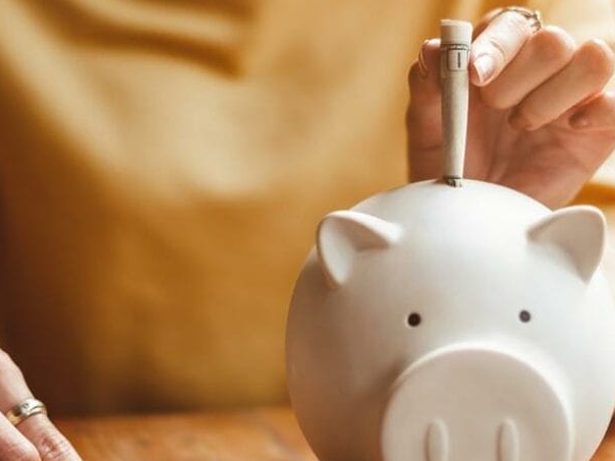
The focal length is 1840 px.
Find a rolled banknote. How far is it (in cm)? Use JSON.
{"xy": [453, 97], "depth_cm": 70.6}
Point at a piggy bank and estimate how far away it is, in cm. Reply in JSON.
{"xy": [454, 366], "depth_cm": 64.8}
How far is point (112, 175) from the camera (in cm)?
105.8
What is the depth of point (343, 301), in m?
0.677
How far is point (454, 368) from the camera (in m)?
0.648
